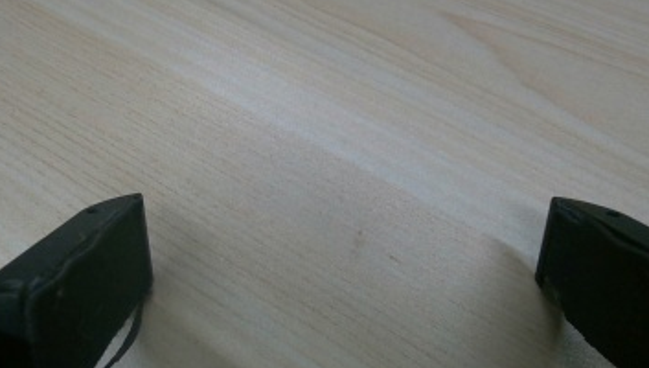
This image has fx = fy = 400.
estimated depth of the spot at (570,23):
14.1 centimeters.
estimated depth of the spot at (489,328):
9.4 centimeters.
estimated depth of the spot at (648,111):
12.5 centimeters.
estimated depth of the spot at (159,28):
13.4 centimeters.
estimated depth of the spot at (545,273):
9.7 centimeters.
estimated depth of the spot at (61,85):
12.1 centimeters.
the spot at (111,92) z distance from camera:
12.1 centimeters.
estimated 3D distance, the spot at (545,273) to the spot at (61,85):
14.7 centimeters.
